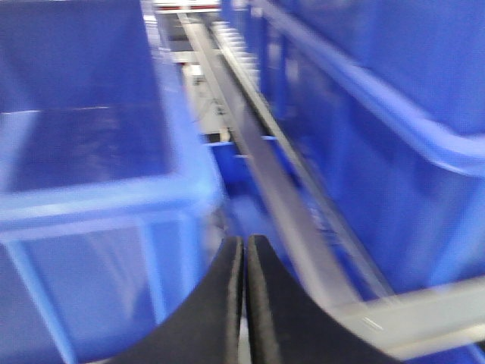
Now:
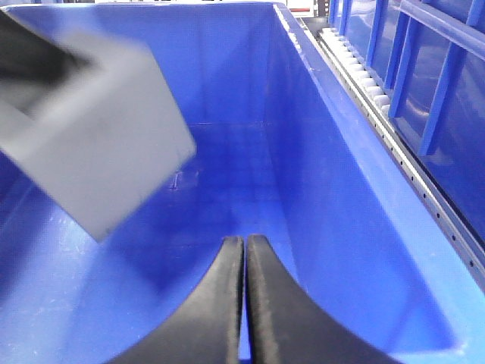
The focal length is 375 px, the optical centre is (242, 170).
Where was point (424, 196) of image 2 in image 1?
[282, 147]
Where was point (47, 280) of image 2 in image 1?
out of view
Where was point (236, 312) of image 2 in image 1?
on the gripper
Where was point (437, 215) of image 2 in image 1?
[290, 160]
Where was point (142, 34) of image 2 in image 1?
[27, 27]
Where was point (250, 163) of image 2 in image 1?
[140, 135]
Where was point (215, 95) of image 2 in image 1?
[106, 80]
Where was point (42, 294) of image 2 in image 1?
out of view
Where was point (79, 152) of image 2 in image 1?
out of view
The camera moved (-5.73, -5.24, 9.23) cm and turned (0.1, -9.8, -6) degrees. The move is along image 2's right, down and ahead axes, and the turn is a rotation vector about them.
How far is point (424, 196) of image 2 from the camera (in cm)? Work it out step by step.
Same point in image 1: (282, 147)
Lens distortion: small
Corrected for the turn = (282, 147) rotated by (-0.1, 9.8, 6) degrees = (351, 155)
Disparity in x = 351 − 424 = -73 px
Pixels from centre = 351 − 242 = 109 px
Depth = (focal length × move right − pixels from centre × move ahead) ÷ disparity = (375 × (-5.73) − 109 × 9.23) ÷ (-73) = (-2148.75 − 1006.07) ÷ (-73) = -3154.82 ÷ (-73) = 43.2 cm
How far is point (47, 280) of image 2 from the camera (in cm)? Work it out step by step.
Same point in image 1: out of view, so can't triangulate
Estimated depth ≈ 33.2 cm
